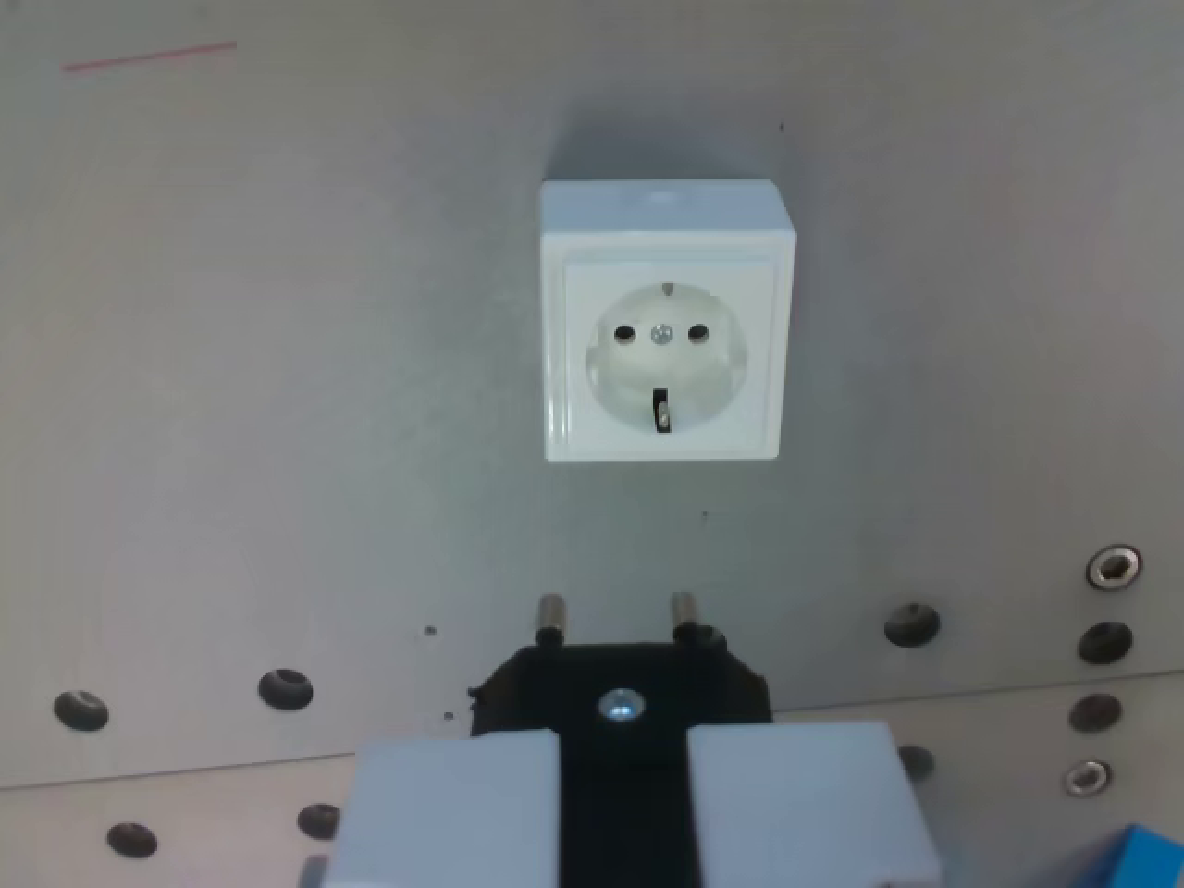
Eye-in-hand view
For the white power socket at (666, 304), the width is 6cm.
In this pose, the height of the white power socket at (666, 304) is 5cm.
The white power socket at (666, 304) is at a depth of 28cm.
